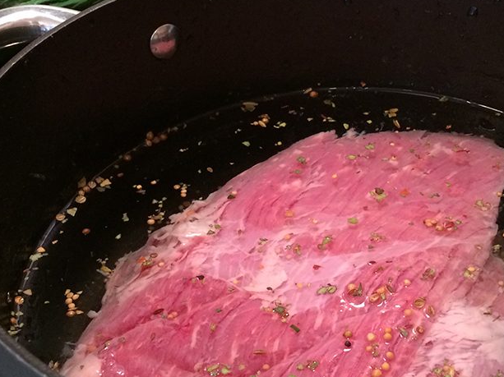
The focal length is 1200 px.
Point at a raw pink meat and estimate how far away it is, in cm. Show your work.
Position in the image: (323, 301)
Edges: (62, 368), (497, 258)
Size in pixels = √((497 − 62)² + (368 − 258)²) = 449 px
Actual size ≈ 17.3 cm
Depth = focal length × actual size / size in pixels = 1200 × 17.3 / 449 = 46.2 cm
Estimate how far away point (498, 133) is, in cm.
54.5
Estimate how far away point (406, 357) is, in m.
0.441
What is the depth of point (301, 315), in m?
0.458
